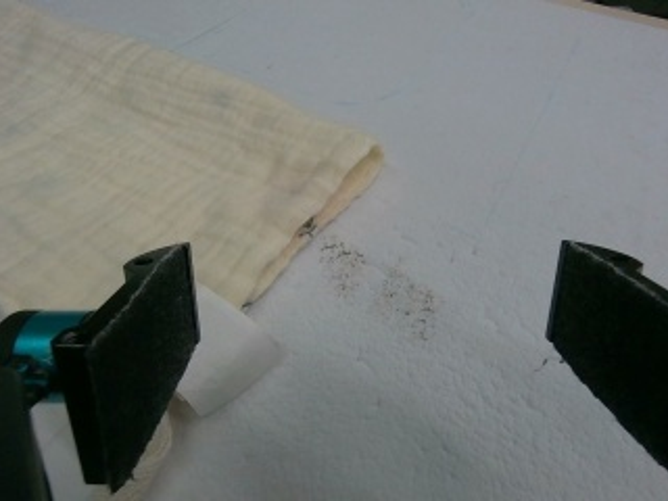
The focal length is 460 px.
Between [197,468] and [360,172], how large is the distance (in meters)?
0.130

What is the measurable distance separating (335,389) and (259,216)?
78 millimetres

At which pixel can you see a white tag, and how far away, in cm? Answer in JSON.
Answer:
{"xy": [222, 355], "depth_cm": 13.3}

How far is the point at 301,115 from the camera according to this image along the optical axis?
206 mm

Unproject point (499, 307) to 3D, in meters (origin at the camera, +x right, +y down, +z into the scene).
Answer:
(0.058, 0.020, 0.160)

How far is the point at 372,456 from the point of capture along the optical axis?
0.417 ft

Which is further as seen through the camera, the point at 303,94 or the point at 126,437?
the point at 303,94

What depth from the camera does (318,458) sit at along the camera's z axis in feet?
0.414

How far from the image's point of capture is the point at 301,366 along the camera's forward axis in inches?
5.65

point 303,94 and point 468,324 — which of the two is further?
point 303,94

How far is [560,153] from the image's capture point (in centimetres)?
21.8

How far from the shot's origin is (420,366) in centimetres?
14.5

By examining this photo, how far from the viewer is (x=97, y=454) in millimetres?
64

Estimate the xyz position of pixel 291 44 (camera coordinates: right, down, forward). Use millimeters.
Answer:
(-26, -127, 279)

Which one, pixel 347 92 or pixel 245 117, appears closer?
pixel 245 117

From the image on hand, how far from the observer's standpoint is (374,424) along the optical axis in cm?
13.3

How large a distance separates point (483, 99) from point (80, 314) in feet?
0.752

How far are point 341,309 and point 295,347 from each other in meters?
0.021
